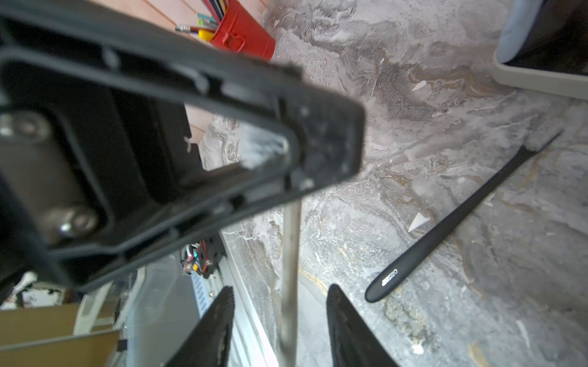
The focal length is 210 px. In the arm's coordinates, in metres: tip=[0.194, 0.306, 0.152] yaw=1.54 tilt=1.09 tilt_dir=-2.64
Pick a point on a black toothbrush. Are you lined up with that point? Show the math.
Black toothbrush: at (405, 264)
Going straight down, the gripper lands at: (387, 288)
Gap right in the image ≈ 0.018 m
Gap up in the image ≈ 0.019 m
Image right, in the arm's axes = (cos(yaw), sin(yaw)) = (cos(1.54), sin(1.54)) = (0.031, 1.000)
Image up, in the arm's axes = (-sin(yaw), cos(yaw)) = (-1.000, 0.031)
Move = gap right × image right + gap up × image up = 0.018 × (0.031, 1.000) + 0.019 × (-1.000, 0.031) = (-0.018, 0.019) m
Target = tip + move = (0.194, 0.306) + (-0.018, 0.019) = (0.176, 0.325) m
Length of the move = √((-0.018)² + 0.019²) = 0.026 m
Lined up (within 0.02 m)? 0.026 ≥ 0.02, so no
